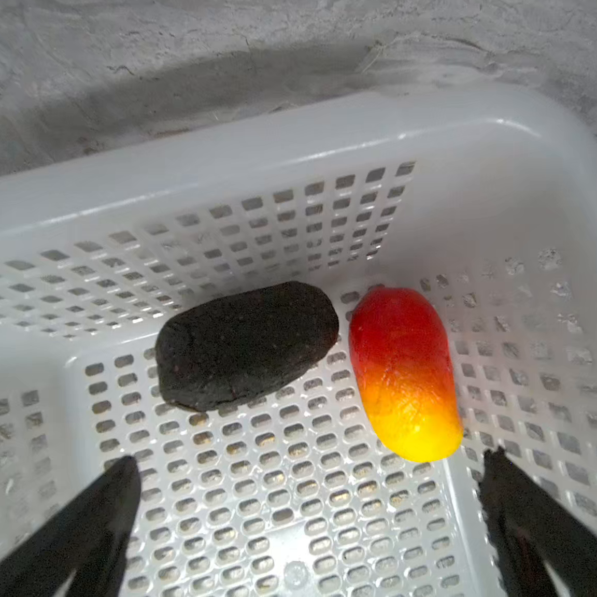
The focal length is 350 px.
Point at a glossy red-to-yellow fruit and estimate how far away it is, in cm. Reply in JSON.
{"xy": [403, 368], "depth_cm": 15.0}
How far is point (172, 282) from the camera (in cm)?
14.7
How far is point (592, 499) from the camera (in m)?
0.121
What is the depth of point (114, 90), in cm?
20.3
